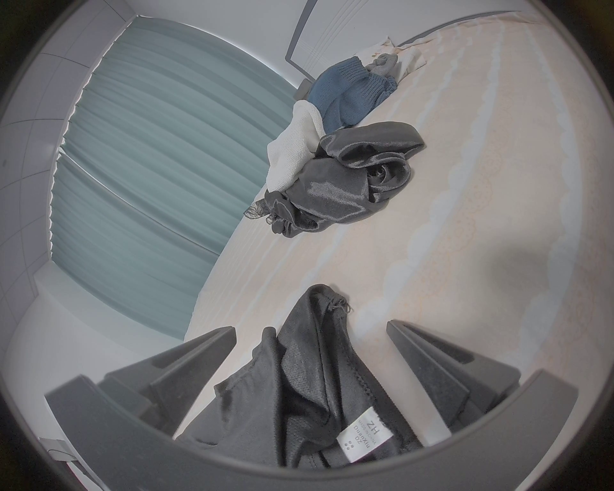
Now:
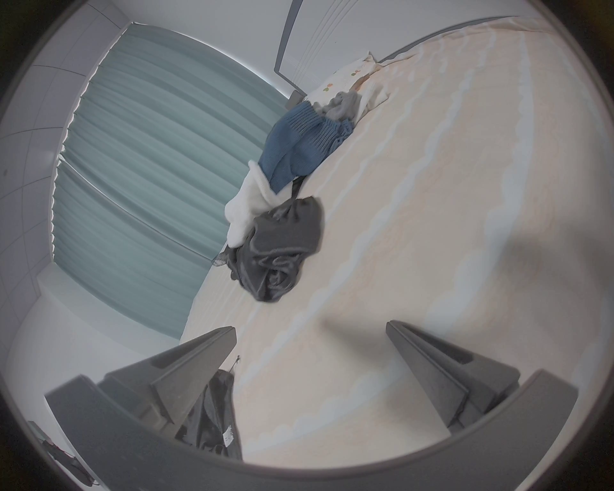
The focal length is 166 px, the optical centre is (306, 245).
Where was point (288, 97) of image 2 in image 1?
[297, 87]
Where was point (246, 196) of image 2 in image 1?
[301, 127]
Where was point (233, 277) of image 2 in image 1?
[275, 228]
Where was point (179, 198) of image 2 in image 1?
[184, 189]
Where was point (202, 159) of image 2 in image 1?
[209, 148]
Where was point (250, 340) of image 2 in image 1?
[338, 278]
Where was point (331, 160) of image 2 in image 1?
[383, 107]
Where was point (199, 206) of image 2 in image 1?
[205, 197]
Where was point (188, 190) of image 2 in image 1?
[194, 180]
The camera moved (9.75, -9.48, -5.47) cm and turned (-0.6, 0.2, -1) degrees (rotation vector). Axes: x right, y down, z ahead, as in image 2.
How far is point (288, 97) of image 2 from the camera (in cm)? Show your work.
In image 1: (297, 87)
Lens distortion: too large to triangulate
Depth ≈ 113.4 cm
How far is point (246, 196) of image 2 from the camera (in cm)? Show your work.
In image 1: (301, 127)
Lens distortion: too large to triangulate
Depth ≈ 27.3 cm
